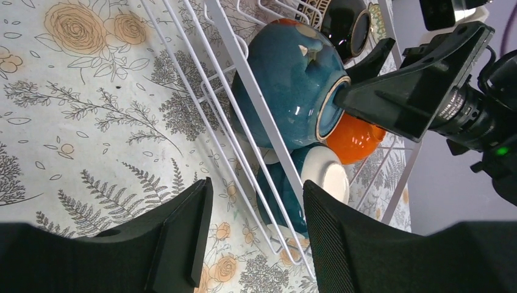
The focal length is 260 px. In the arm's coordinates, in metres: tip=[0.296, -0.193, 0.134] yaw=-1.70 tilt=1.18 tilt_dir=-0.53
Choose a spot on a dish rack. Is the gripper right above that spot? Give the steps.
Dish rack: pixel (236, 45)
Spot straight below the gripper: (162, 183)
Offset right in the picture ≈ -0.012 m (as if seen from straight overhead; perspective puts the point's pixel right of the landing spot)
Offset up in the picture ≈ 0.080 m
Picture right, in the arm's axes = (cos(yaw), sin(yaw)) = (cos(-1.70), sin(-1.70)) = (-0.129, -0.992)
Picture up, in the arm's axes = (-sin(yaw), cos(yaw)) = (0.992, -0.129)
Move = offset right · picture right + offset up · picture up = -0.012 · (-0.129, -0.992) + 0.080 · (0.992, -0.129) = (0.081, 0.002) m
Target = tip + move = (0.296, -0.193) + (0.081, 0.002) = (0.377, -0.191) m
Distance to move = √(0.081² + 0.002²) = 0.081 m
Lined up (within 0.02 m)? 0.081 ≥ 0.02, so no
